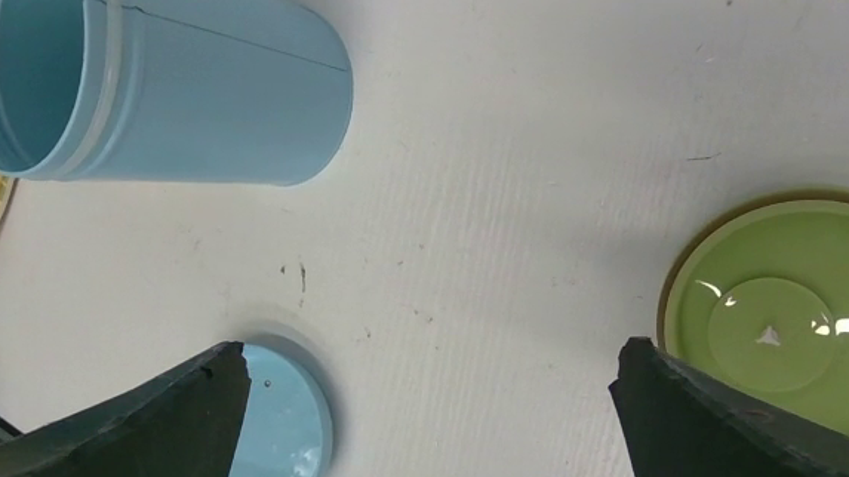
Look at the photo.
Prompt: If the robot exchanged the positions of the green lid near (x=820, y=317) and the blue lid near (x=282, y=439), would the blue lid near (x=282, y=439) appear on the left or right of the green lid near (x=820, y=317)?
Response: right

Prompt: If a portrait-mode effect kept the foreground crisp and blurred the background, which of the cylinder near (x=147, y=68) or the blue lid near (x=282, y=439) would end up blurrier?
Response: the blue lid

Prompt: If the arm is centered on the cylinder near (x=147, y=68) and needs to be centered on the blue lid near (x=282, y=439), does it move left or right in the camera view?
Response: right

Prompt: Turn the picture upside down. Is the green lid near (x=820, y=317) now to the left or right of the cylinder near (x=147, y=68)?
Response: left

